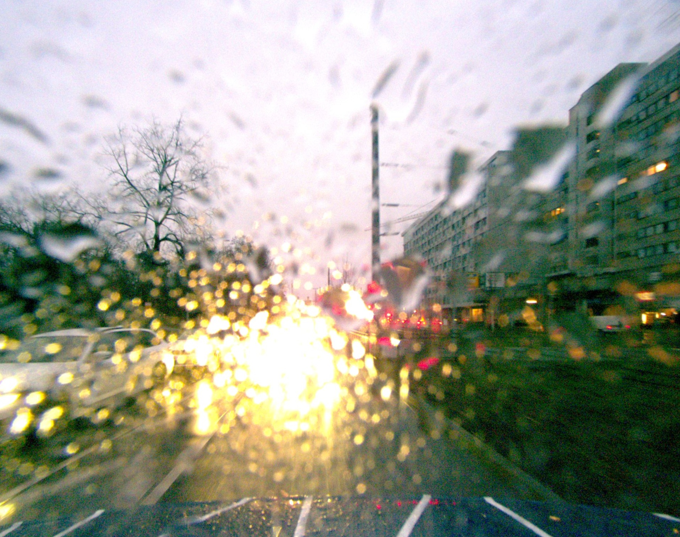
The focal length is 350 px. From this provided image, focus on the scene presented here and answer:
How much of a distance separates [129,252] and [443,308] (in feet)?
116

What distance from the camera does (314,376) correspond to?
1698 centimetres

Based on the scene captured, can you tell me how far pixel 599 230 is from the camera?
59178mm

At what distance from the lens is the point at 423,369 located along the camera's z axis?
11231mm

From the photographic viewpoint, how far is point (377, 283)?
1304cm

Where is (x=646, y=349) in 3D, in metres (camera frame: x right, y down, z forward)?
(15.18, 4.17, 18.41)

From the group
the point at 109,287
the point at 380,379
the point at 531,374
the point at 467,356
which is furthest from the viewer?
the point at 109,287

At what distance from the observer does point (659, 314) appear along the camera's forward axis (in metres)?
49.0

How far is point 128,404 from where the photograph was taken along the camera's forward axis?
5977 mm

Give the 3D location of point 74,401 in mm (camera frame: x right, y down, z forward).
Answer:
(-3898, 1929, 4560)

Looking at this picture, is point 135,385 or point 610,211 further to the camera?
point 610,211

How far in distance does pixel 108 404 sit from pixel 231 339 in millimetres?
7556

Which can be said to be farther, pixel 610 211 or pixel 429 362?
pixel 610 211

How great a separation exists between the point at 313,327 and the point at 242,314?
25181 millimetres

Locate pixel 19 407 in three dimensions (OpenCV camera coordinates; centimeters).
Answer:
(-393, 167, 373)

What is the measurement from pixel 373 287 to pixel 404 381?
5.04 metres

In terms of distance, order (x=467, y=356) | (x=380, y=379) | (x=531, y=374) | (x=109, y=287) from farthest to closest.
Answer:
(x=109, y=287)
(x=467, y=356)
(x=531, y=374)
(x=380, y=379)

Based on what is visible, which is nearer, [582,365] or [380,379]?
[380,379]

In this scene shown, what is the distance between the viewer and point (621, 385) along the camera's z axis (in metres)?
9.02

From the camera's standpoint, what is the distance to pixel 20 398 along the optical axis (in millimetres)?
3828

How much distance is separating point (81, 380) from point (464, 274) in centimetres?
4449

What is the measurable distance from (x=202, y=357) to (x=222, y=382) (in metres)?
1.59

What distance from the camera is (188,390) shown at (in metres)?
9.87
